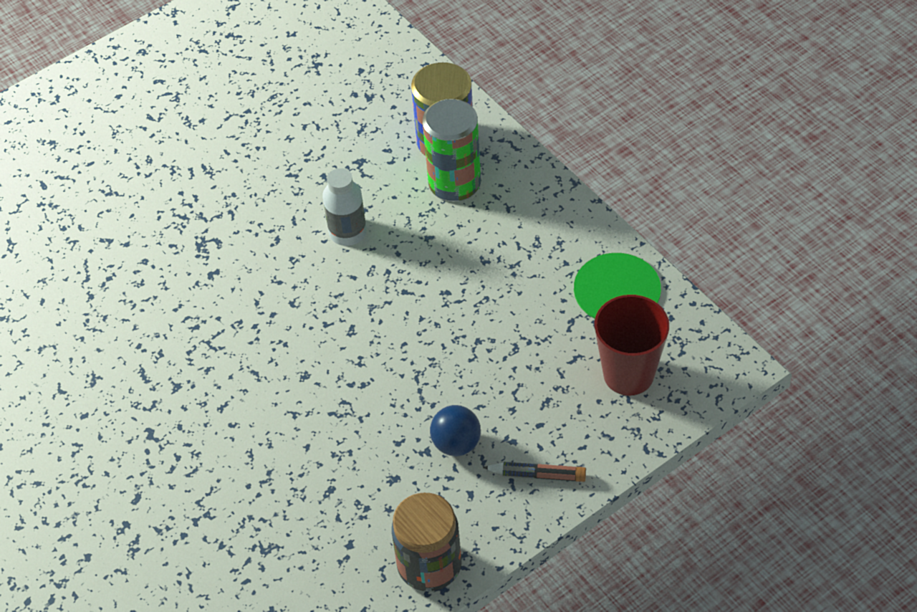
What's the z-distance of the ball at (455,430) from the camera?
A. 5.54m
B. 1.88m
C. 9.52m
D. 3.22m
B. 1.88m
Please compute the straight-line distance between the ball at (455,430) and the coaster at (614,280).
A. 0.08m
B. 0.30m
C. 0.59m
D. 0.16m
B. 0.30m
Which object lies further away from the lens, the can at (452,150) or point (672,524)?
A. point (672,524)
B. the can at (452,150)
A. point (672,524)
